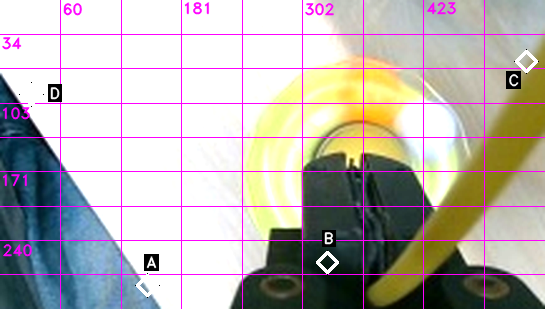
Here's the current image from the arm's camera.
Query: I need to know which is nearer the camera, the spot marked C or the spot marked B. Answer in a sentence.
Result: The spot marked B is nearer.
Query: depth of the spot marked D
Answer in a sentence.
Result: It's roughly 340 mm from the lens.
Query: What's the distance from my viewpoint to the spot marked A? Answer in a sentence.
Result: The depth is 341 mm.
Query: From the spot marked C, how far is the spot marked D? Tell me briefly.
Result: Estimated: 294 mm.
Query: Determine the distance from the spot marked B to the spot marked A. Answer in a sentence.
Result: That's roughly 278 mm.
